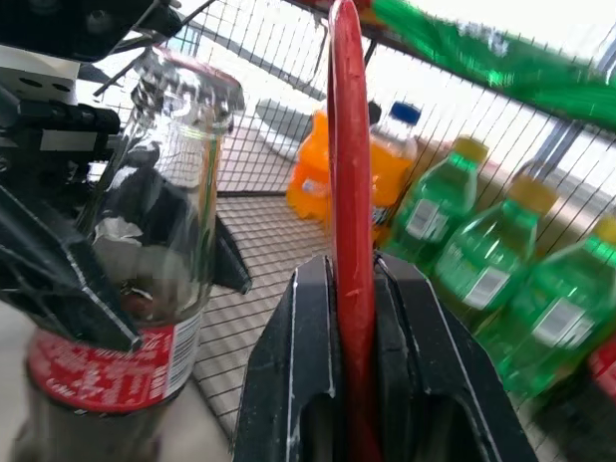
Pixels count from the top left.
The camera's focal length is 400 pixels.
Input: Which one is less deep in the scene, point (237, 331) or point (357, 172)?
A. point (237, 331)
B. point (357, 172)
Output: B
Input: Which one is less deep in the scene, point (328, 338) or point (472, 224)?
A. point (472, 224)
B. point (328, 338)
Output: B
Input: Which one is less deep in the scene, point (349, 174) or point (121, 363)?
A. point (121, 363)
B. point (349, 174)
Output: B
Input: What distance separates point (349, 174) from point (121, 363)?
A. 4 inches
B. 1 inch
C. 8 inches
D. 2 inches
Output: A
Input: Are the camera and point (401, 283) separated by more than 4 inches?
A. No
B. Yes
Output: A
Input: How far is point (357, 172) located from point (472, 224)?
A. 10 inches
B. 6 inches
Output: A
